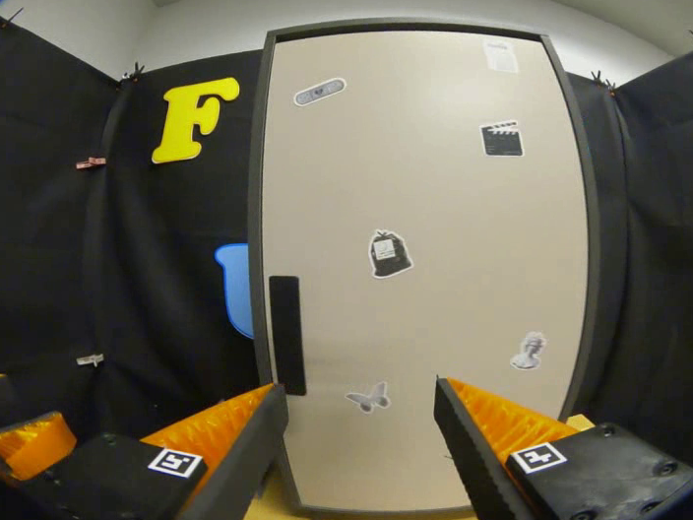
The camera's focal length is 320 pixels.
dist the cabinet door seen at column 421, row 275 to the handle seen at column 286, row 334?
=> 133 mm.
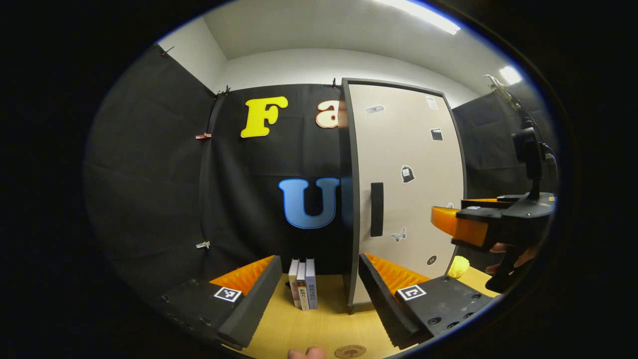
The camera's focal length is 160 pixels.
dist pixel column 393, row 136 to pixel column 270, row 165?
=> 633 mm.
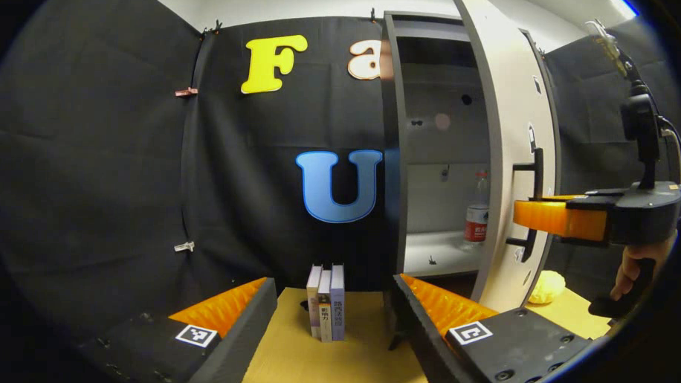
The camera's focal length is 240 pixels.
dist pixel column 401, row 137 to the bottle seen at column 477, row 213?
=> 294 mm.
